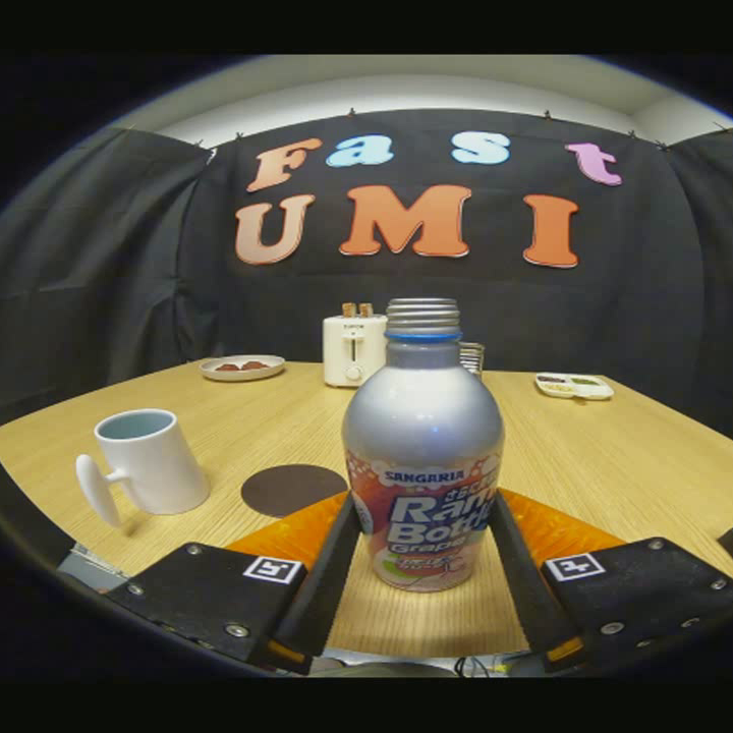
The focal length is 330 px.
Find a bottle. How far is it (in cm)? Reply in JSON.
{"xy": [421, 448], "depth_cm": 10.8}
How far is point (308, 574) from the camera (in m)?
0.075
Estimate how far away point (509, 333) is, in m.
0.915
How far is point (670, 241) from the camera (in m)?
0.754
